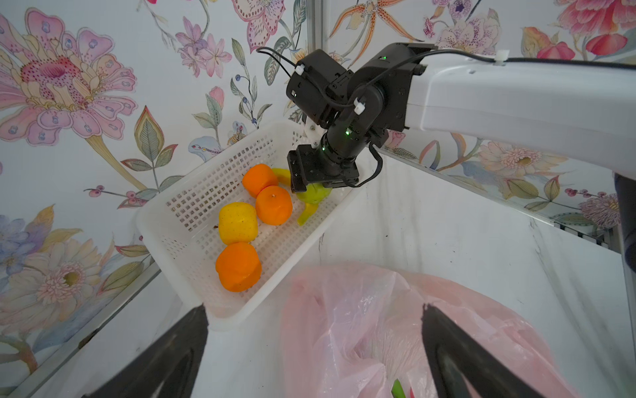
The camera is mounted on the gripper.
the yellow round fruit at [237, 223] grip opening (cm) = 6.7
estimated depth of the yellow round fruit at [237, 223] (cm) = 39.0
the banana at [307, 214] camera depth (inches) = 17.7
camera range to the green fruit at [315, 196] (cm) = 41.7
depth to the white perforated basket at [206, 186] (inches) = 17.3
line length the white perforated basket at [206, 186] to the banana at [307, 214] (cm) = 20.6
